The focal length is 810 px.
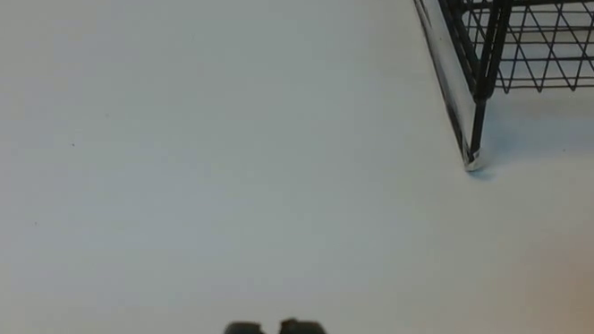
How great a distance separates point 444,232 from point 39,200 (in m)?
0.172

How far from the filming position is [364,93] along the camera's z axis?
0.406 meters

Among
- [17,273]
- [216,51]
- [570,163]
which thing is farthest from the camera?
[216,51]

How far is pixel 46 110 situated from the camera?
15.42 inches

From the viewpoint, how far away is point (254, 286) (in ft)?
1.018

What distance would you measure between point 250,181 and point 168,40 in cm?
12.5

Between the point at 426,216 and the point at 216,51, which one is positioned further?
the point at 216,51

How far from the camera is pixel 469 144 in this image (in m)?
0.367

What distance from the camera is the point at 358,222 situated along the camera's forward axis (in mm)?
337

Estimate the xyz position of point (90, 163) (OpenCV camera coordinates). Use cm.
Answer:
(-9.4, -0.2, 36.3)

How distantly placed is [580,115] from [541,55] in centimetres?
4.9

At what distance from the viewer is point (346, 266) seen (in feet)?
1.044

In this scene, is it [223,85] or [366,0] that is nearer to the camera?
[223,85]

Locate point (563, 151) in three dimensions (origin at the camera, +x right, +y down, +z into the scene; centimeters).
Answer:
(12.0, -0.7, 37.3)

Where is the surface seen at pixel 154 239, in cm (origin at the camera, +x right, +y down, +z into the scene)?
(-5.8, 3.0, 32.8)

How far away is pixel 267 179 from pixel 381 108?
75 millimetres

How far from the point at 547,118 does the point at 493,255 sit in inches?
3.84

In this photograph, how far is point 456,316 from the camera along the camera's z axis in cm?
30.1

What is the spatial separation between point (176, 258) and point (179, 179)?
4.8 cm

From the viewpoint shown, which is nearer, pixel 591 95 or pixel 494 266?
pixel 494 266

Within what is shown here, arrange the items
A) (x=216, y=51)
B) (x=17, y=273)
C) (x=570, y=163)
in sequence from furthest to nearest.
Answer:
1. (x=216, y=51)
2. (x=570, y=163)
3. (x=17, y=273)

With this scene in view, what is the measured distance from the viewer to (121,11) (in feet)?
1.525

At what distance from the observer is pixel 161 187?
35.2 centimetres
